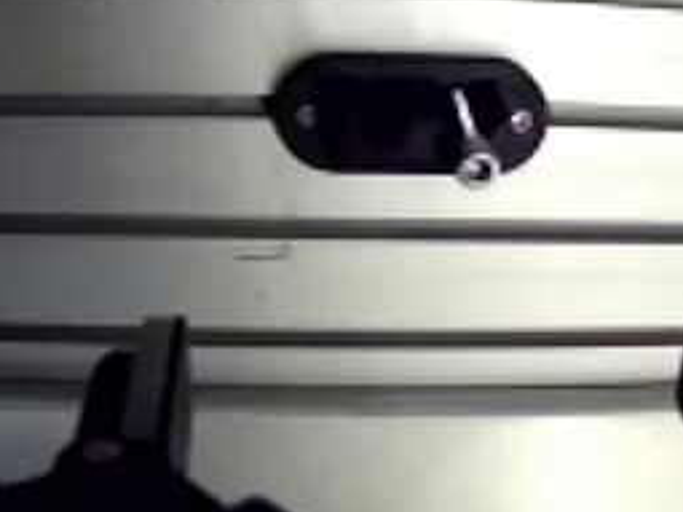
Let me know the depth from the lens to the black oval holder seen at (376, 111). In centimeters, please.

37.6 cm

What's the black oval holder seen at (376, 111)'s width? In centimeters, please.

4.4 cm

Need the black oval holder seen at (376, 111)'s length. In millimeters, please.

108 mm

